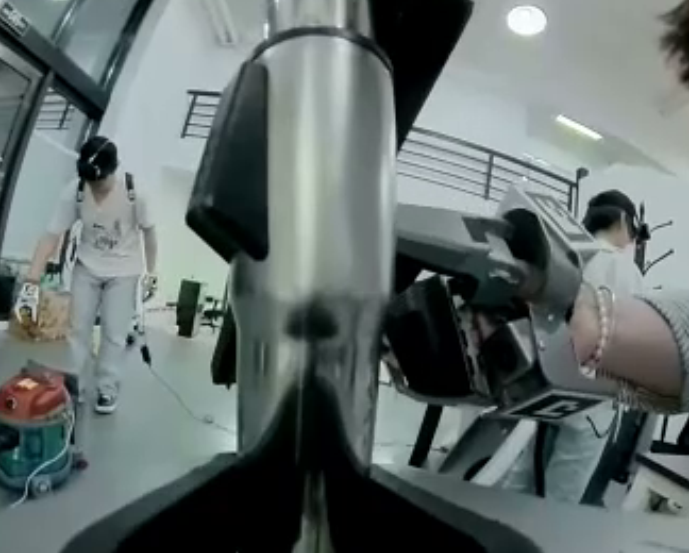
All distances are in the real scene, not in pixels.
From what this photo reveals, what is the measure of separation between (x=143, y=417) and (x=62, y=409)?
0.881 metres

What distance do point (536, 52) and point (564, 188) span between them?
2179mm

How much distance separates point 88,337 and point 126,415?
1.779 ft

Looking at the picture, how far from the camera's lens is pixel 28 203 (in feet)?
7.218

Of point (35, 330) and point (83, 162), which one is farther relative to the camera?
point (35, 330)

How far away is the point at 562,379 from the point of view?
0.527 feet

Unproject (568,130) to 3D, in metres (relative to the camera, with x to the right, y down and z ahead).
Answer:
(3.830, -2.477, 4.810)

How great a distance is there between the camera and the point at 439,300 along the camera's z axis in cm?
21.6

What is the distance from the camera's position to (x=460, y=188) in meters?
4.523

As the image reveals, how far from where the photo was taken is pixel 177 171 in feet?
14.071

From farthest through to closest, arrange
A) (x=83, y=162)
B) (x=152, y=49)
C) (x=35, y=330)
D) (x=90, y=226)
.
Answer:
(x=152, y=49) > (x=35, y=330) > (x=90, y=226) > (x=83, y=162)

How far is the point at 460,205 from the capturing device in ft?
14.721

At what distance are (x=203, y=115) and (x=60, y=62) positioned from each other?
2355mm

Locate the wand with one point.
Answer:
(309, 188)

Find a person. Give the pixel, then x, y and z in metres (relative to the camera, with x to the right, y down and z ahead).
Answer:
(103,273), at (-1.370, -0.040, 1.528)

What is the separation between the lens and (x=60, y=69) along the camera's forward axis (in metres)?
2.099

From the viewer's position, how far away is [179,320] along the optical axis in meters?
5.021

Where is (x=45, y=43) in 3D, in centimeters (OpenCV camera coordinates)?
(-256.3, -221.5, 180.5)

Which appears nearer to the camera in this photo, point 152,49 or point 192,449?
point 192,449
